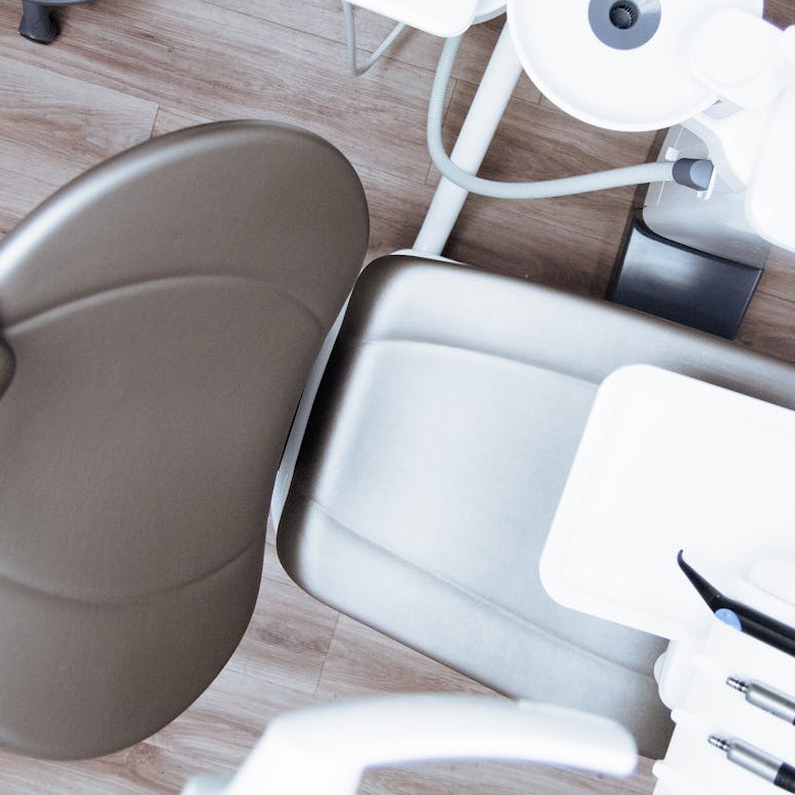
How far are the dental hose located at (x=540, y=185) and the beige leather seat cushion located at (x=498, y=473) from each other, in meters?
0.375 meters.
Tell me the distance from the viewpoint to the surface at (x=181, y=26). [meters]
1.448 meters.
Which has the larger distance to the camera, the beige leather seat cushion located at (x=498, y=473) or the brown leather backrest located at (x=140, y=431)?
The beige leather seat cushion.
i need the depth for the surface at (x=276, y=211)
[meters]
0.882 meters.
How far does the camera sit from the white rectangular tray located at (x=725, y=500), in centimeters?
94.2 centimeters.
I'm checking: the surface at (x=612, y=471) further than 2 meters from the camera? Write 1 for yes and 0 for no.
0
